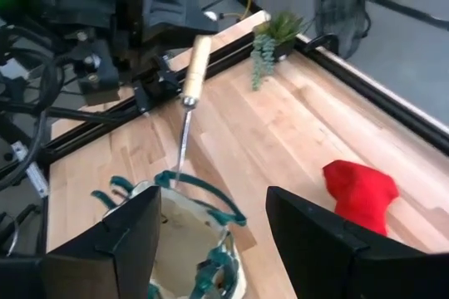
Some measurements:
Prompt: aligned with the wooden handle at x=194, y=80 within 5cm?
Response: yes

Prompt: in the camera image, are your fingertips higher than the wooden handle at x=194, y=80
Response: no

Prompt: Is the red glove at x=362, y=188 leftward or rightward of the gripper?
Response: right

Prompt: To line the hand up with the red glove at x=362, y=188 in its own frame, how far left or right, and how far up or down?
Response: 22.1cm to the right; 12.2cm down

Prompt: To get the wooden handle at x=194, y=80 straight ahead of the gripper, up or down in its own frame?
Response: up

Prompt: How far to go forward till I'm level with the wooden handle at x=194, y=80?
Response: roughly 16.0cm

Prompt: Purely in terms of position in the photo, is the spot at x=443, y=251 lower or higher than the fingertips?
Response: lower

